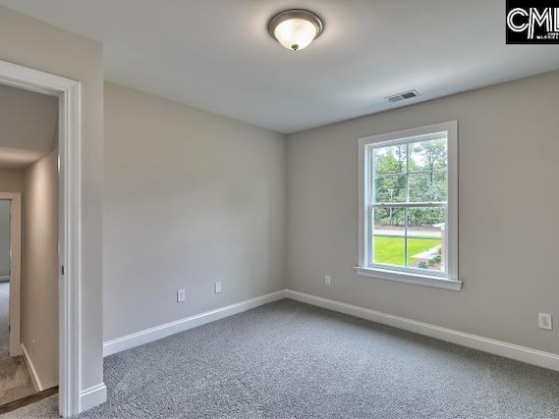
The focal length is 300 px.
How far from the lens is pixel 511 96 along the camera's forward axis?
2.62 meters

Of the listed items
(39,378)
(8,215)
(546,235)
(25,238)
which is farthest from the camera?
(8,215)

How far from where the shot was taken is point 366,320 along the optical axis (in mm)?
3509

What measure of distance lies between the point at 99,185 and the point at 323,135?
9.25ft

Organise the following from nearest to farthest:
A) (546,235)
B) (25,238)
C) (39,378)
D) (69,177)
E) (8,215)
1. (69,177)
2. (546,235)
3. (39,378)
4. (25,238)
5. (8,215)

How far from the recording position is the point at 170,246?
3073 millimetres

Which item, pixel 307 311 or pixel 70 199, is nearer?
pixel 70 199

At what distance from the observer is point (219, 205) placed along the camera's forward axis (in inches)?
140

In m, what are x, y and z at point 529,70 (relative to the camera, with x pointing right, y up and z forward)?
(2.00, 1.12, 2.41)

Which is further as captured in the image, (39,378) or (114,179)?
(39,378)

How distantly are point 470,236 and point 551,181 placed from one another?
2.46ft

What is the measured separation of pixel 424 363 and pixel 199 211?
103 inches

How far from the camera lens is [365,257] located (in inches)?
142

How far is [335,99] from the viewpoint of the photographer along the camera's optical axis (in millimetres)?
3074

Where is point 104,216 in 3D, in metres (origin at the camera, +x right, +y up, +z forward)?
(-1.55, -0.06, 2.61)

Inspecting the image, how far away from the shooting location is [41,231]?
3.02 m

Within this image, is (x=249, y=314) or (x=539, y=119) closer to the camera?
(x=539, y=119)

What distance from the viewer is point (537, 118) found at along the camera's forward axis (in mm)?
2502

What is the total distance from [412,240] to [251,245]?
6.37 ft

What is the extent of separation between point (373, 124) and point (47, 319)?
3950mm

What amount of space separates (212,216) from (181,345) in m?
1.40

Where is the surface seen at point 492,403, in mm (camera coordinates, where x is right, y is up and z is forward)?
(1411, -1289, 1993)

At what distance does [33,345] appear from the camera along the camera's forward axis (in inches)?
136
